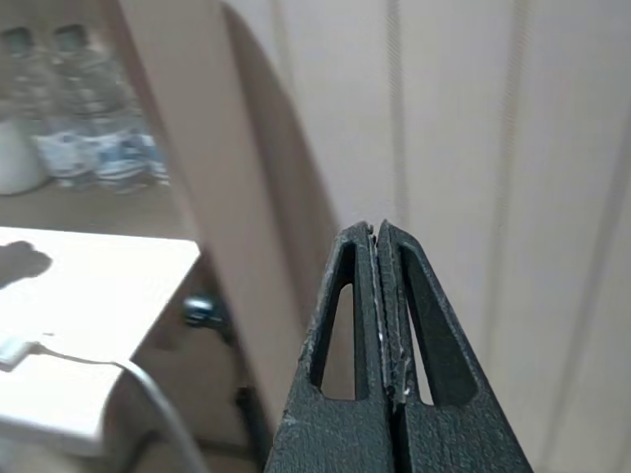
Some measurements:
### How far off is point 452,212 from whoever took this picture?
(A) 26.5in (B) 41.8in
A

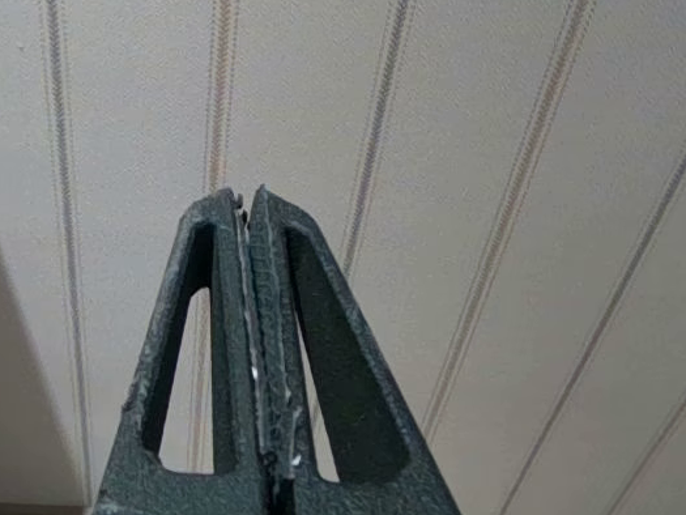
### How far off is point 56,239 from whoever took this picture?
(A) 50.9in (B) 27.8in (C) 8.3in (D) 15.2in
B

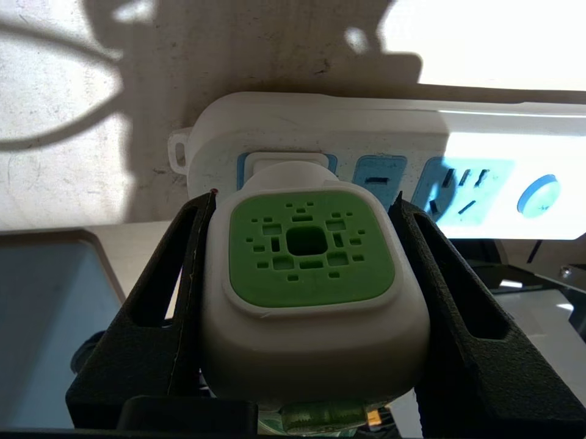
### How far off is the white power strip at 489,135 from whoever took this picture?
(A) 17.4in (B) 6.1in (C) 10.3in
B

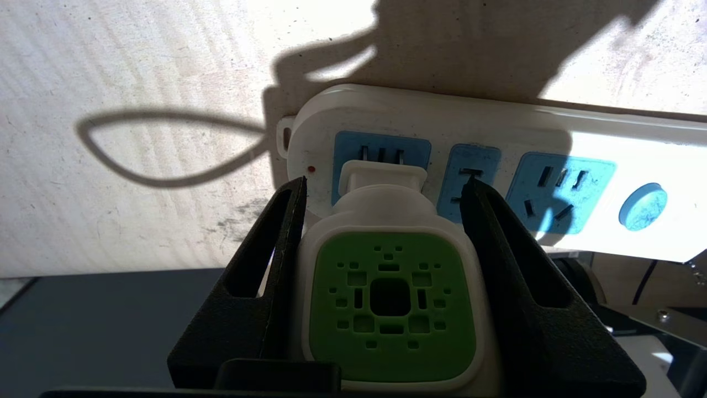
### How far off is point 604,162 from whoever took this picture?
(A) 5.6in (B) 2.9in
A

